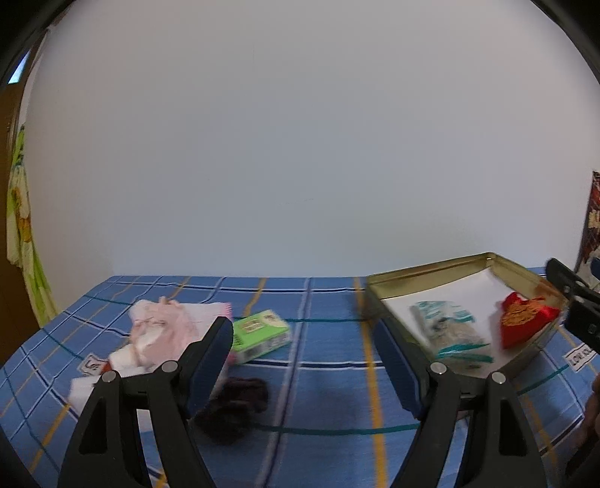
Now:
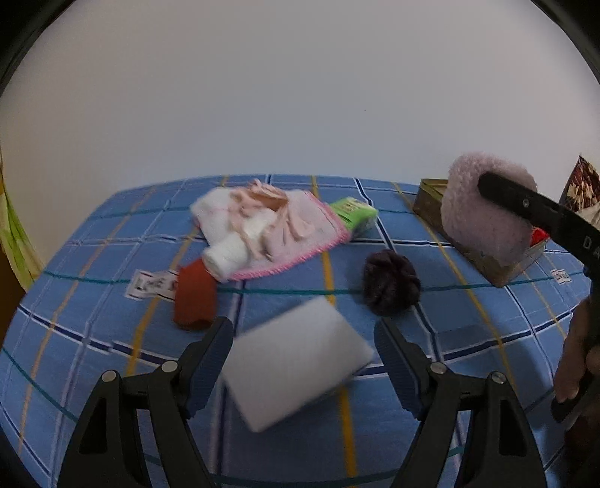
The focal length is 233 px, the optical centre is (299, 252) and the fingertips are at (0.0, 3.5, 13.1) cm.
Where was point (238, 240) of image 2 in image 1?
[131, 351]
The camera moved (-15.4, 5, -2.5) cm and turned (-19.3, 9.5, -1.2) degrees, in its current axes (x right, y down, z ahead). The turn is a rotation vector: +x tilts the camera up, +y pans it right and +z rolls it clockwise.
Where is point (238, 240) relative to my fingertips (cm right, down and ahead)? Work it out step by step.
Same point in image 1: (131, 351)
Lens distortion: too large to triangulate
Depth by eye: about 19.7 cm
Right of the camera: about -5.3 cm
Down from the camera: about -1.1 cm
Offset = (right, down, depth) - fingertips = (-5.3, -1.1, 19.7) - (0.0, 3.5, 13.1) = (-5.3, -4.6, 6.6) cm
Would closing now pinch that exact spot? no
